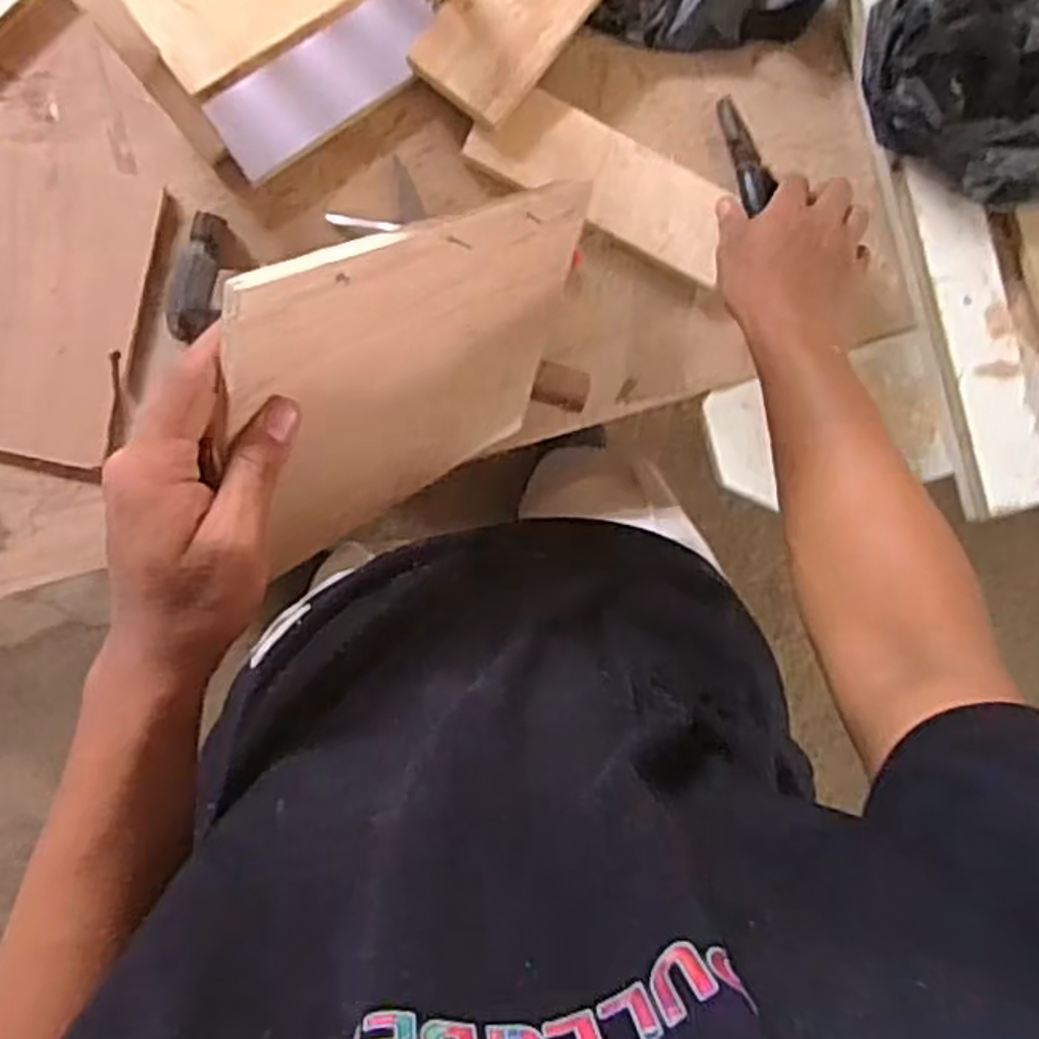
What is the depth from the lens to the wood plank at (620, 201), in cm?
68.1
